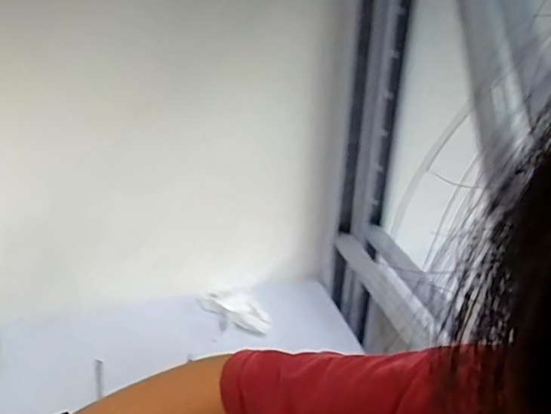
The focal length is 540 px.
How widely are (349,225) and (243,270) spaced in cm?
18.7

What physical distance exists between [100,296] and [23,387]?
14.7 centimetres

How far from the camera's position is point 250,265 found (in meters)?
0.85

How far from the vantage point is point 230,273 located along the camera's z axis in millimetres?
842

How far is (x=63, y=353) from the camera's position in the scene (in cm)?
73.0

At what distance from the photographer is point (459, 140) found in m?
0.90

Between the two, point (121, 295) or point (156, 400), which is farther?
point (121, 295)

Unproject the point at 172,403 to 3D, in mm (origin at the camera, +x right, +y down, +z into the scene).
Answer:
(-79, 151, 415)

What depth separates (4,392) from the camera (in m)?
0.68

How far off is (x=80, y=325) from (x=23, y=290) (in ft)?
0.29

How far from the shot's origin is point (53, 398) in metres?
0.71

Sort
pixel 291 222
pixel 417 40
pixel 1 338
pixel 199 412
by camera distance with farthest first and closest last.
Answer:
1. pixel 291 222
2. pixel 417 40
3. pixel 1 338
4. pixel 199 412

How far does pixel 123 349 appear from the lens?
2.498ft

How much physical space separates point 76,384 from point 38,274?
15.6 cm

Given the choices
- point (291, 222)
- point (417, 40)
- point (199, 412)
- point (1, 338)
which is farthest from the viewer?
point (291, 222)

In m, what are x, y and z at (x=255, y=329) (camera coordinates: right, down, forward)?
(-0.029, 0.180, 0.792)

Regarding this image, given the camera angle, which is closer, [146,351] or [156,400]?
[156,400]

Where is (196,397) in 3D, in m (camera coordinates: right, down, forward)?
(-0.061, 0.146, 0.416)

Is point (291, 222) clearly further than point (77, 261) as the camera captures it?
Yes

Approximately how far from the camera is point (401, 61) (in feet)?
2.59

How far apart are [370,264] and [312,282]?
0.430ft

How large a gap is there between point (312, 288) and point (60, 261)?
397 mm

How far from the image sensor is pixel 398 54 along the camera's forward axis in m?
0.77
